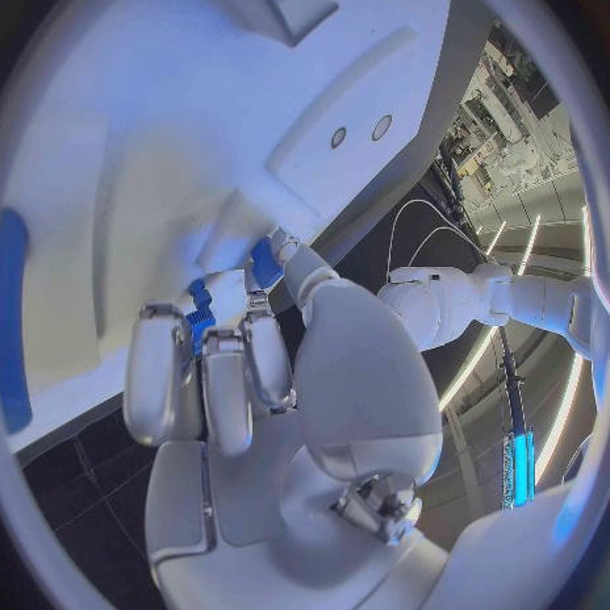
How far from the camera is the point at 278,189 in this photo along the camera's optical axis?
4.22 inches

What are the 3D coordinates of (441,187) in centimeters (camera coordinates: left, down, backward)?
(-54.6, -37.6, -53.0)

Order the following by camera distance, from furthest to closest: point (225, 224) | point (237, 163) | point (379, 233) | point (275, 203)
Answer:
1. point (379, 233)
2. point (275, 203)
3. point (225, 224)
4. point (237, 163)

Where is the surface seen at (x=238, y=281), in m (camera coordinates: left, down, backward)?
(0.069, -0.019, -0.176)

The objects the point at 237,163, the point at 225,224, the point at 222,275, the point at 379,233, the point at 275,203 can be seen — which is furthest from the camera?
the point at 379,233

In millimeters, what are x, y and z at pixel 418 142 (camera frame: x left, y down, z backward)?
(-174, -197, -195)

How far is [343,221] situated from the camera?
0.891ft

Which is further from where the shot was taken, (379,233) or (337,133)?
(379,233)

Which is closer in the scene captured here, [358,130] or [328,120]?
[328,120]

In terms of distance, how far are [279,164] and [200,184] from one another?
4.2cm

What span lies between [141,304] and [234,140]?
0.306 ft

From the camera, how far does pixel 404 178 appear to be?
313 millimetres

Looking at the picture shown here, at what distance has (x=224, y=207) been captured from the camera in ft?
0.283

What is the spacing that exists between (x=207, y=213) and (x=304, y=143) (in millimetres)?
60

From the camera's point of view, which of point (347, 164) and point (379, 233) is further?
point (379, 233)

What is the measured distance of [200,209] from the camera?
7.5cm

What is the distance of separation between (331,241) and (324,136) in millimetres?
239

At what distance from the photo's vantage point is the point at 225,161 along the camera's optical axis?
0.065m

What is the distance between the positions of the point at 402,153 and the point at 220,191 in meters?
0.247

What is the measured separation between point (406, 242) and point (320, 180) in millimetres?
607

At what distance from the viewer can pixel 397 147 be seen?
162 millimetres

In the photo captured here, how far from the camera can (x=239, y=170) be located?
0.246ft

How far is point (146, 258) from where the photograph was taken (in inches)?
2.59
